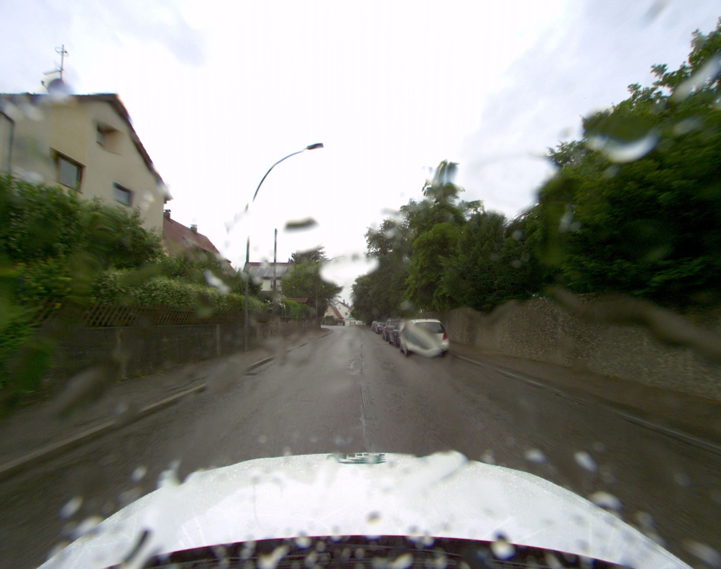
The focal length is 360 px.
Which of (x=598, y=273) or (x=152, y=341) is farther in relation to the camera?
(x=152, y=341)

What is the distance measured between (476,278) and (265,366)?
32.9ft

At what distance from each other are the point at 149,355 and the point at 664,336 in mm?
12267

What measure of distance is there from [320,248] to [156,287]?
69420 millimetres

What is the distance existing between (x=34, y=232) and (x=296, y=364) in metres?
7.76

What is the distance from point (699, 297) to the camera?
21.9 ft

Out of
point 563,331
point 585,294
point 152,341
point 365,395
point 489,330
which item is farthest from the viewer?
point 489,330

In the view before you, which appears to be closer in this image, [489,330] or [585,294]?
[585,294]

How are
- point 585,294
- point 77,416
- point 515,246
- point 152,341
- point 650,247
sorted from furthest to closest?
point 515,246 > point 585,294 > point 152,341 > point 650,247 > point 77,416

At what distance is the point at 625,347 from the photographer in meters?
8.67

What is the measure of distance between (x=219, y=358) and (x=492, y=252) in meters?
11.9

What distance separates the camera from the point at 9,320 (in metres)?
5.77

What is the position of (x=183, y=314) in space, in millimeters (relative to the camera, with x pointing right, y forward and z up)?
(-5938, 11767, -1003)

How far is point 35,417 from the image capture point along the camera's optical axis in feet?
16.4

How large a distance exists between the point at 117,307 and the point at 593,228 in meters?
11.0

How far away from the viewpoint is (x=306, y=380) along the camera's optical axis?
29.8 ft

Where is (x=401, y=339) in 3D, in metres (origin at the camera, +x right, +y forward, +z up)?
(1.97, 17.60, -2.73)

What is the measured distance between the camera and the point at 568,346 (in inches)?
431

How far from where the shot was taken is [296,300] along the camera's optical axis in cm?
4210

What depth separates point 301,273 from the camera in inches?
1985

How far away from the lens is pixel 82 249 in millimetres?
8043

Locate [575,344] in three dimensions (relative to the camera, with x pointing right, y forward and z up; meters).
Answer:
(6.29, 10.60, -1.77)
